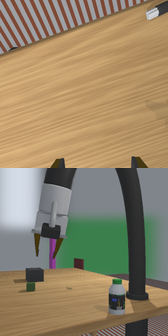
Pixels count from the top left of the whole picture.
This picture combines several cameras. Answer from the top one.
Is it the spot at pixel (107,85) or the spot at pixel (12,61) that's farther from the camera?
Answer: The spot at pixel (107,85) is the more distant one.
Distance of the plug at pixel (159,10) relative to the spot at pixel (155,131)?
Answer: Roughly 271 millimetres.
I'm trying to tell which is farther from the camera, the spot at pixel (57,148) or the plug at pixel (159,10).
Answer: The spot at pixel (57,148), I'd say.
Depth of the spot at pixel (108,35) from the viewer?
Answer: Approximately 224 millimetres.
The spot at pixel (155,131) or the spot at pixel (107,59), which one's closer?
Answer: Going with the spot at pixel (107,59).
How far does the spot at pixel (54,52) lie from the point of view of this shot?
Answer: I'd estimate 229 millimetres.
